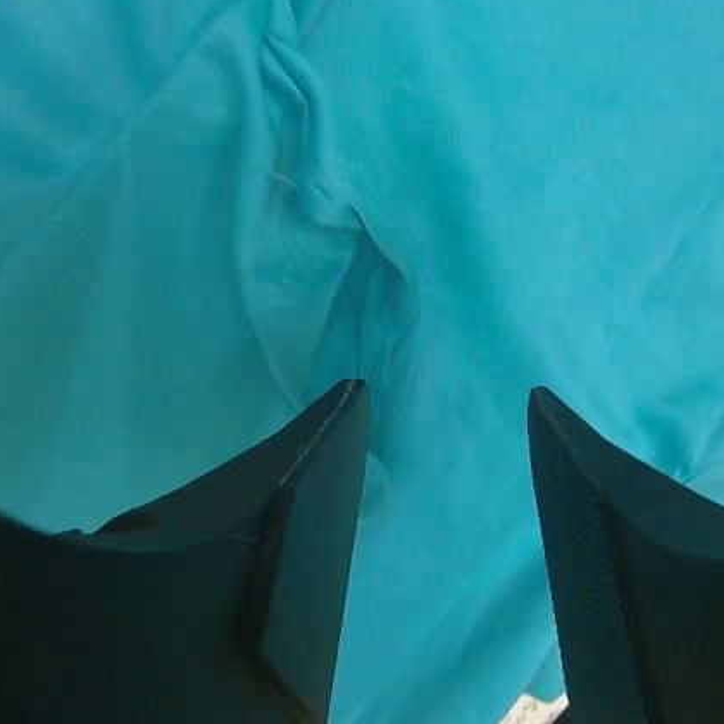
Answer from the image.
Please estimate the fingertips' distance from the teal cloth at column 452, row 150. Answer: 7.7 cm, roughly.
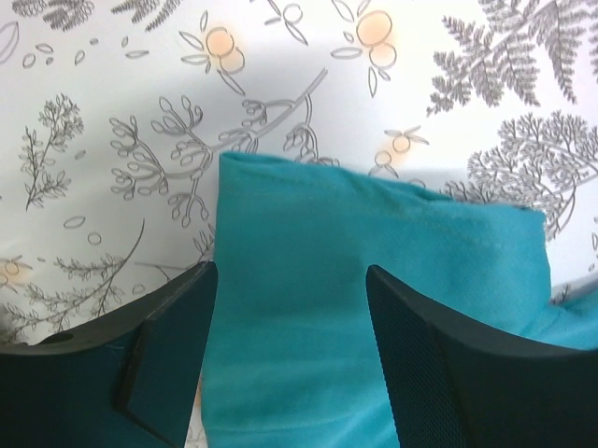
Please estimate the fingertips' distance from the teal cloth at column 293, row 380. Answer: 5.6 cm, roughly.
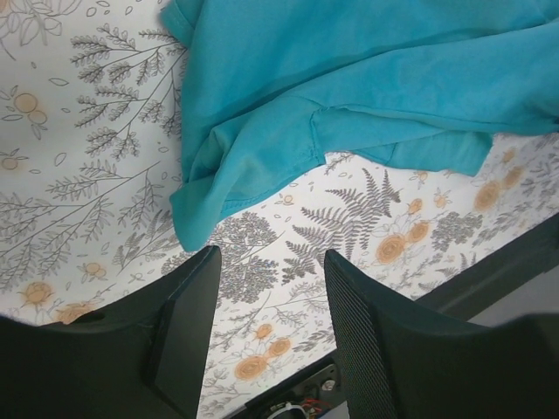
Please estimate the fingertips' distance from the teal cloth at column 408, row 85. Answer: 21.8 cm, roughly.
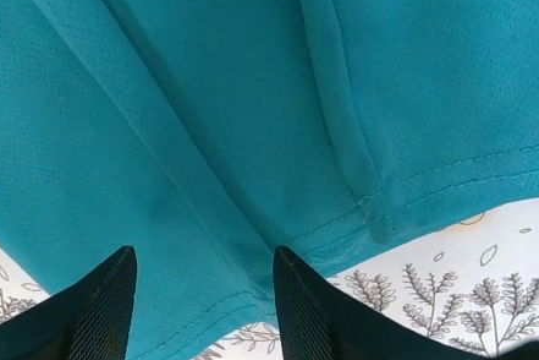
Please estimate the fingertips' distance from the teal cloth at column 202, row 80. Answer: 5.2 cm, roughly.
